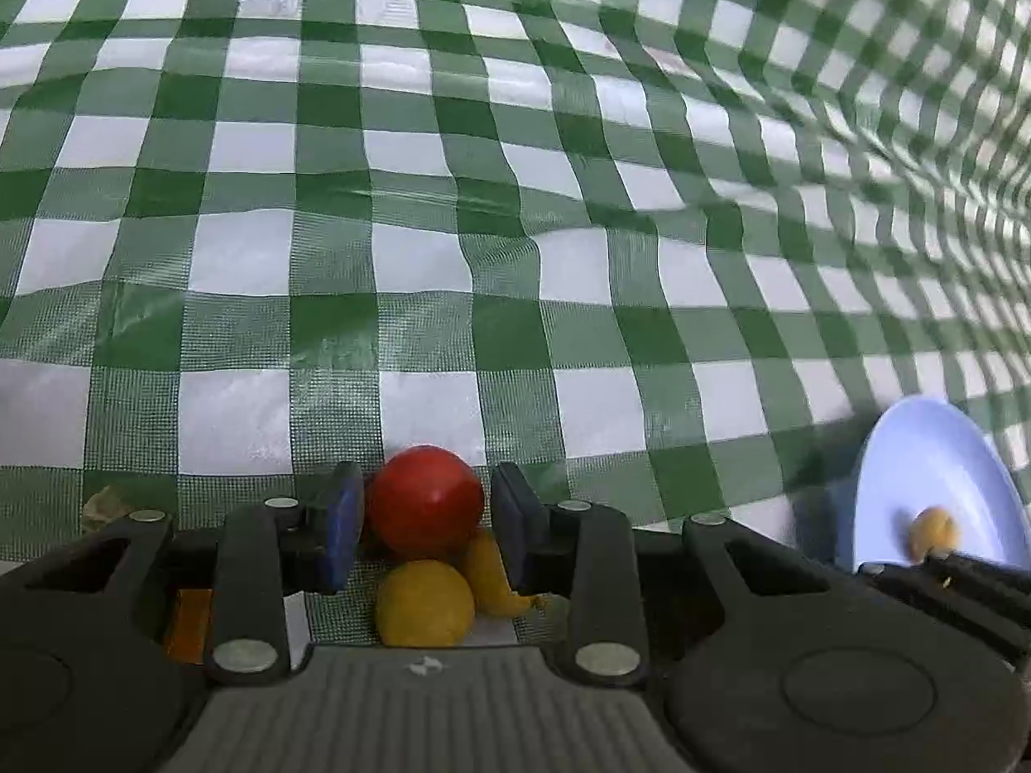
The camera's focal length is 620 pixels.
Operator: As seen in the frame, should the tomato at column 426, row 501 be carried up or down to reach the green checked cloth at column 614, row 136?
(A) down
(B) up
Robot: (B) up
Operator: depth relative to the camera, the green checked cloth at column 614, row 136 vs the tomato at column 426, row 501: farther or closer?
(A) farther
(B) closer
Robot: (A) farther
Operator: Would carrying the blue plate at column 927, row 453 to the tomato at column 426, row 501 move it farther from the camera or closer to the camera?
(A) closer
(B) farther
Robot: (A) closer
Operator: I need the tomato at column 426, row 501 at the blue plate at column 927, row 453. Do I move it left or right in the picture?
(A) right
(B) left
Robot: (A) right
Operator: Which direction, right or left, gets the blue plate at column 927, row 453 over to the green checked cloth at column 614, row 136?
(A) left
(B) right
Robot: (A) left
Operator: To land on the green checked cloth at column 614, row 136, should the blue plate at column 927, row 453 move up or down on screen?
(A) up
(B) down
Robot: (A) up
